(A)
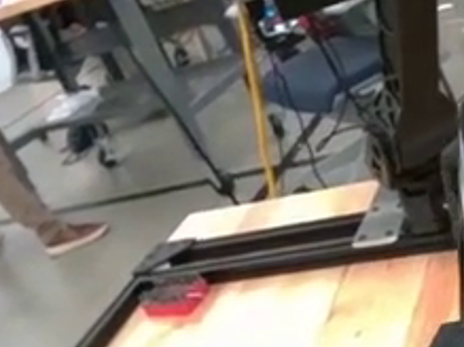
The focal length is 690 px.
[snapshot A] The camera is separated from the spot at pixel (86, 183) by 4.06 metres.
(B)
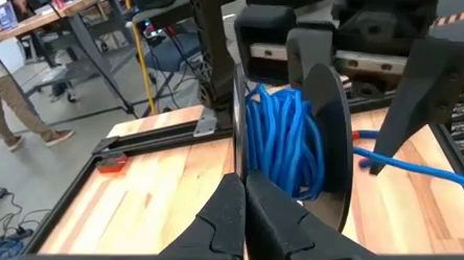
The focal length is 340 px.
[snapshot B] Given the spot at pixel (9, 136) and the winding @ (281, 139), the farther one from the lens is the spot at pixel (9, 136).
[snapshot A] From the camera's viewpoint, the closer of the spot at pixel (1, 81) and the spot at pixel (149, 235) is the spot at pixel (149, 235).
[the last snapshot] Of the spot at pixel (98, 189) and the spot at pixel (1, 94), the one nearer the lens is the spot at pixel (98, 189).
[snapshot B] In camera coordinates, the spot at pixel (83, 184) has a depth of 0.79 metres.
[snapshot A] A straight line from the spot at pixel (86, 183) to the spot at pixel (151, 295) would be 3.30 metres long.
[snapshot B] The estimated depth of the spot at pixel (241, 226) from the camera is 0.07 metres.
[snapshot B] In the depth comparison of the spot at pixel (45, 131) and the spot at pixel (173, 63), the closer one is the spot at pixel (173, 63).
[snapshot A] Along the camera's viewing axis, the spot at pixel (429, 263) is 0.67 metres out.
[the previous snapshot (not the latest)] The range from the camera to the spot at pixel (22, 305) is 2.98 metres.
